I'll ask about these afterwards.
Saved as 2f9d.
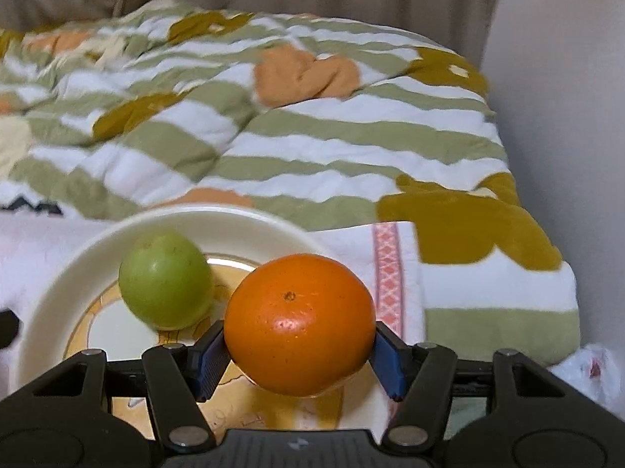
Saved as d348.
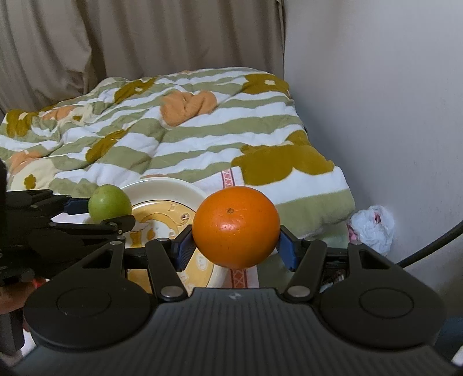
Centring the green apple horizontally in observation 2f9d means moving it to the right.
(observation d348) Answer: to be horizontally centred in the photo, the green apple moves right.
